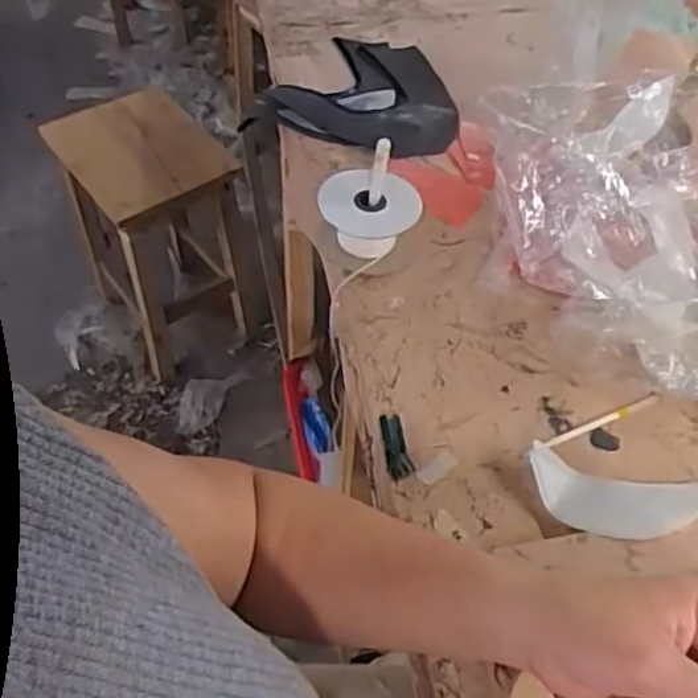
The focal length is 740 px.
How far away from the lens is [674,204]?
609 millimetres

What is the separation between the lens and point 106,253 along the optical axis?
4.869 ft

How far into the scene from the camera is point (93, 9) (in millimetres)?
2314

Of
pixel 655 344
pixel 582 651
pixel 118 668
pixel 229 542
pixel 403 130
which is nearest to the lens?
pixel 118 668

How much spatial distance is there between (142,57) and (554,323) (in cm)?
189.7

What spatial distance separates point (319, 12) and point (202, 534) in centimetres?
76.9

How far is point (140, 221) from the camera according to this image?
118.2cm

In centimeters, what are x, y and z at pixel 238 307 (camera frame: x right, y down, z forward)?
(-22.9, -8.6, 153.9)

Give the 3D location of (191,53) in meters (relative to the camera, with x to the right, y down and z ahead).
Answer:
(-0.444, -0.830, 2.083)

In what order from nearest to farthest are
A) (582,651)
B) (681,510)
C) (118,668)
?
(118,668) < (582,651) < (681,510)

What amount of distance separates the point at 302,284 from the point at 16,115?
1.26m

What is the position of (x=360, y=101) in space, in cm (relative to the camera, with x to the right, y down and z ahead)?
(1.2, -27.5, 82.1)

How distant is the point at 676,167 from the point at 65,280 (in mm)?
1426

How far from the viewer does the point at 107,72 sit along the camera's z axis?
2.17 meters

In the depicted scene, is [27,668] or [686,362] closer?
[27,668]

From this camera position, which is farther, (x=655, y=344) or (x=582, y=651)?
(x=655, y=344)

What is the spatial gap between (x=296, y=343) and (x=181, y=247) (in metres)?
0.55

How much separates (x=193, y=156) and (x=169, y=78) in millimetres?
982

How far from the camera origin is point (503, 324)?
0.64 metres

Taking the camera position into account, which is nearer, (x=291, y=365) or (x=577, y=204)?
(x=577, y=204)

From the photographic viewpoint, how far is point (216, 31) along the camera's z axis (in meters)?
2.19

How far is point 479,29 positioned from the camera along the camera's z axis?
941 mm

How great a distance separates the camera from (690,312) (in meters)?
0.53
